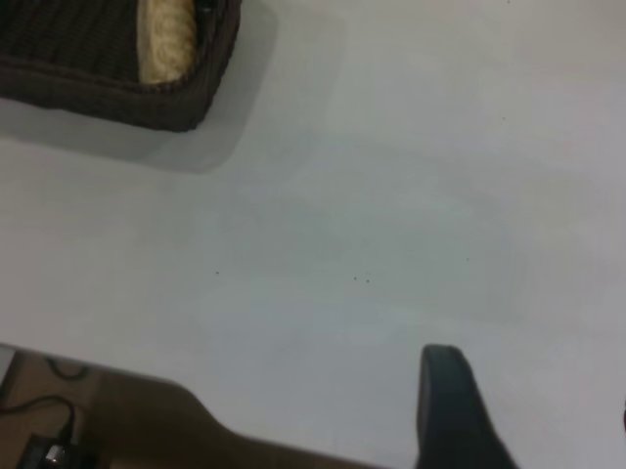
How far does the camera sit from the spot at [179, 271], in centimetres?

46.1 centimetres

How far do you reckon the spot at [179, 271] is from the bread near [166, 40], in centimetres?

18.0 centimetres

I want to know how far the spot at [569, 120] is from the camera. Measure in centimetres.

50.8 centimetres

